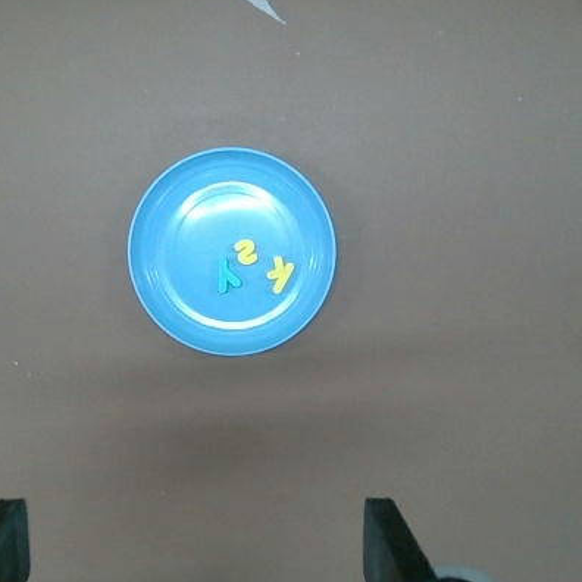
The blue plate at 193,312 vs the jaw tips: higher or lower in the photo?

higher

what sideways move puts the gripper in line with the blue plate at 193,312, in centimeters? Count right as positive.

-3.0

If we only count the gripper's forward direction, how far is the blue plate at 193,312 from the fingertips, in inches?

15.8

